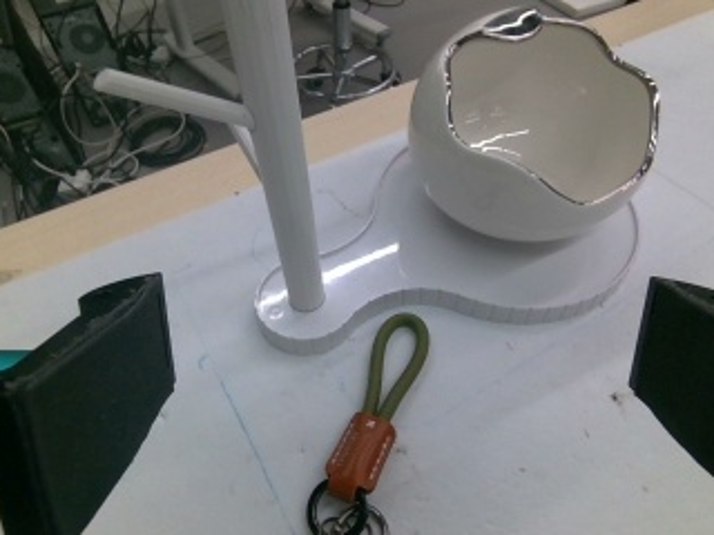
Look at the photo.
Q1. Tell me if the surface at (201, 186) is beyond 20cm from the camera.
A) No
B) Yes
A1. B

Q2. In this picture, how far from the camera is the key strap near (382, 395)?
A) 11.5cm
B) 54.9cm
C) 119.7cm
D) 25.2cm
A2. D

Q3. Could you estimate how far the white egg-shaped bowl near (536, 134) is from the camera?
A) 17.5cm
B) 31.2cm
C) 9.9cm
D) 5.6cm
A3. B

